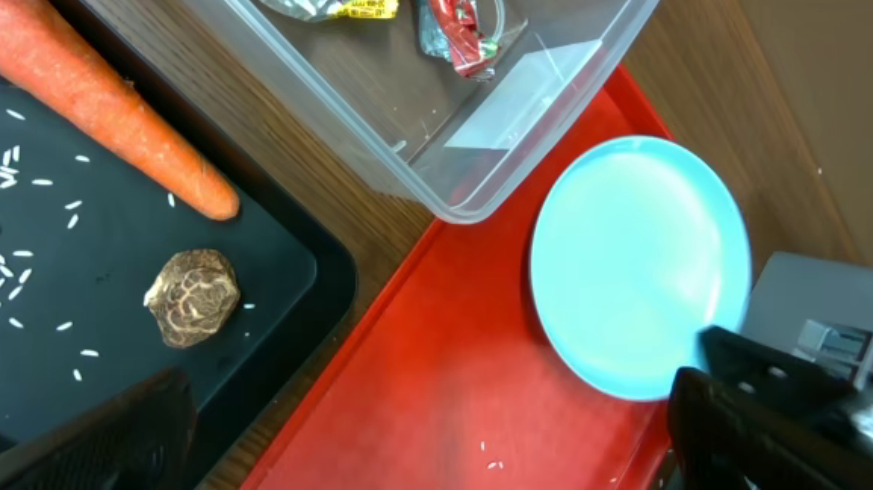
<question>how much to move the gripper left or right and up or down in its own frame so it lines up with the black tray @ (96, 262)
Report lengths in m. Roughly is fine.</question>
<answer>left 0.16, down 0.04</answer>
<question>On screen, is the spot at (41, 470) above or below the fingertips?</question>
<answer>below</answer>
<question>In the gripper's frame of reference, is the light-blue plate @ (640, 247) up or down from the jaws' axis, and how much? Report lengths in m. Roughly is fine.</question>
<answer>down 0.12</answer>
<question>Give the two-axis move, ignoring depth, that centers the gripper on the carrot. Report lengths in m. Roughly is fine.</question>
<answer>left 0.15, up 0.05</answer>
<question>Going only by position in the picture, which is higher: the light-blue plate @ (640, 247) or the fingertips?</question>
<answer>the light-blue plate @ (640, 247)</answer>
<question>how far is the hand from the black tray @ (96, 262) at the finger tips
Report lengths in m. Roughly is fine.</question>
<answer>0.20</answer>
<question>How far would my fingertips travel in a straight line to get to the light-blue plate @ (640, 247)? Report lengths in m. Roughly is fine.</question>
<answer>0.34</answer>
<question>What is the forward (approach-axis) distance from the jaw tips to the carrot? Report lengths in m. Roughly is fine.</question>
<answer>0.12</answer>
